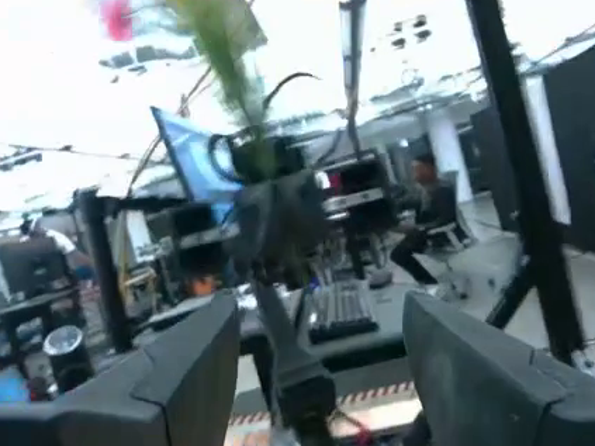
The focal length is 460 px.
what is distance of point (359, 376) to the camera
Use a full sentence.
Measured from the camera, point (359, 376) is 0.941 metres away.

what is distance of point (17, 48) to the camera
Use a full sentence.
Measured from the camera, point (17, 48) is 3.656 metres away.

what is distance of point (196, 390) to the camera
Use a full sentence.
Measured from the camera, point (196, 390) is 0.069 metres away.

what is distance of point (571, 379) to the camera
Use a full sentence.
Measured from the camera, point (571, 379) is 0.065 metres away.

